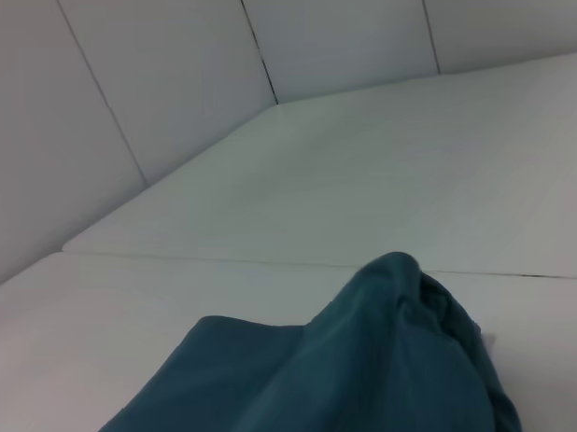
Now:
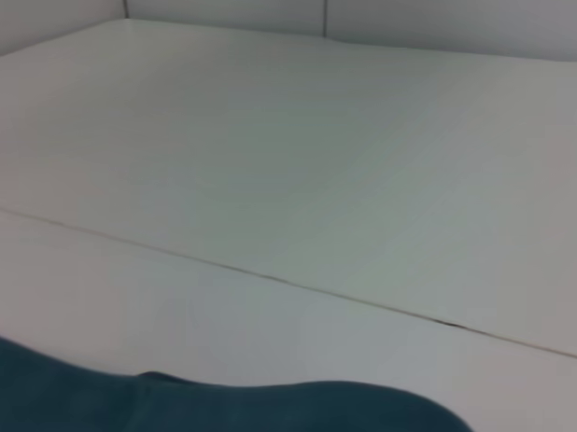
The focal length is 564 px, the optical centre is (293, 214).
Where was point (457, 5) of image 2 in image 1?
[549, 13]
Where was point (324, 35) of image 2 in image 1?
[438, 73]
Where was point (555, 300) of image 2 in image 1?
out of view
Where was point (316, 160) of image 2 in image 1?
[428, 179]
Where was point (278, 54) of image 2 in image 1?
[398, 100]
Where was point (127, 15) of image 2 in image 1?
[276, 101]
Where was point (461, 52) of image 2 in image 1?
[566, 52]
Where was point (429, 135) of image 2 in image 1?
[526, 136]
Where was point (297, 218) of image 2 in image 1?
[412, 225]
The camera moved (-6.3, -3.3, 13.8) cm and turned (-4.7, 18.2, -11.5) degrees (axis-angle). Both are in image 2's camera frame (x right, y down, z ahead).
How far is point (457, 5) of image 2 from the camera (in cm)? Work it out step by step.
In image 1: (549, 13)
Lens distortion: small
Without the rotation = (549, 13) rotated by (4.7, -18.2, 11.5) degrees = (395, 16)
Shift in x = 395 − 457 = -62 px
Pixels from centre = 395 − 293 = 102 px
Depth = (focal length × move right − pixels from centre × move ahead) / shift = (564 × (-6.3) − 102 × 13.8) / (-62) = (-3553.2 − 1407.6) / (-62) = -4960.8 / (-62) = 80.0 cm
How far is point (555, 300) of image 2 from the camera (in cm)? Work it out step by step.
In image 1: out of view, so can't triangulate
Depth ≈ 33.4 cm
